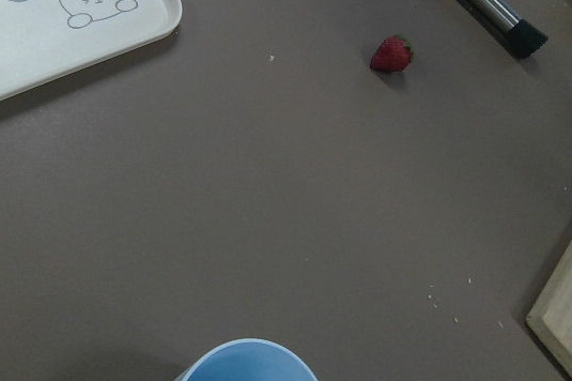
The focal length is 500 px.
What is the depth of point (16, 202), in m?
0.29
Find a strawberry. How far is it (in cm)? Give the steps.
Pixel: (392, 57)
Endpoints: (391, 36), (391, 71)
Apparent size = 71 - 36 = 35 px
Actual size: about 3.0 cm
Distance from the camera = focal length * actual size / apparent size = 500 * 3.0 / 35 = 42.9 cm
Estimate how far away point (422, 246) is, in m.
0.39
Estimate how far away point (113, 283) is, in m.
0.29
